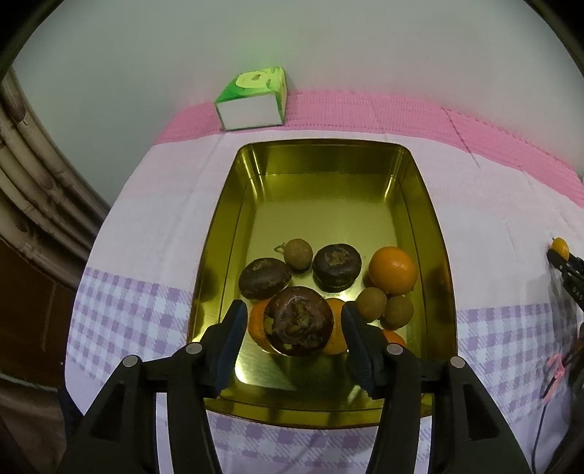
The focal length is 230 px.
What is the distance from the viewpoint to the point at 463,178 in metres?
0.227

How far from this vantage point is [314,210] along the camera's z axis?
0.220 m

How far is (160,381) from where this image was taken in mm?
60

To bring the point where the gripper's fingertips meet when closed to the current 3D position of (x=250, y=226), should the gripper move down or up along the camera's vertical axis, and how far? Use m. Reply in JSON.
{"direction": "up", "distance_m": 0.055}

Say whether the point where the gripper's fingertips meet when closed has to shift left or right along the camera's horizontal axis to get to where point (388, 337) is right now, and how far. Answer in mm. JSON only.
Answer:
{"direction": "right", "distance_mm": 64}

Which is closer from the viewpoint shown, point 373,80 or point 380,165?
point 380,165

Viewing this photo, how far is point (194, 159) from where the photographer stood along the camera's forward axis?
0.288m

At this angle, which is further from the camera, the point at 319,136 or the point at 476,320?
the point at 319,136

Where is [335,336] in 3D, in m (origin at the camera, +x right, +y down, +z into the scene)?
(0.028, 0.058, 0.134)

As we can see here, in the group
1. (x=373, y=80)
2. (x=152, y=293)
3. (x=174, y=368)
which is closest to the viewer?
(x=174, y=368)

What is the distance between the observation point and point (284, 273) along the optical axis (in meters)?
0.163

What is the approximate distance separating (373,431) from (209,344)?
0.485 ft

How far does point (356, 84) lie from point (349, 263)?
14.30 inches

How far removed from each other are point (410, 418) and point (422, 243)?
16.4cm

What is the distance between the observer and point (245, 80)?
28.3 centimetres

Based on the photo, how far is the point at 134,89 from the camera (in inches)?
12.84

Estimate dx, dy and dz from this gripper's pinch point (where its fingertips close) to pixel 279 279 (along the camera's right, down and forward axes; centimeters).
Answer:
(-1.0, -1.1, 2.9)

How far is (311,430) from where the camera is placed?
129 mm

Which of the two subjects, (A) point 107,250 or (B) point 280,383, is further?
(A) point 107,250

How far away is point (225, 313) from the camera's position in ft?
0.583

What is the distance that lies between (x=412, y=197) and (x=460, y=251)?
77 mm

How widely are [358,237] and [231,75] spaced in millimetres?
394

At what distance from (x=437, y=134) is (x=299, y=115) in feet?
0.753

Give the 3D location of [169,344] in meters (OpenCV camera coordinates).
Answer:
(-0.112, 0.089, 0.168)

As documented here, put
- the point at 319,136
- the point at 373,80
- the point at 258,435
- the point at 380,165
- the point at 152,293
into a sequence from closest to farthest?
the point at 258,435 < the point at 152,293 < the point at 380,165 < the point at 319,136 < the point at 373,80

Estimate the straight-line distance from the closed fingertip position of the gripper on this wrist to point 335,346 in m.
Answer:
0.042

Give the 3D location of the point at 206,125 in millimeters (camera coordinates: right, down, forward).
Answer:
(-155, -217, 337)
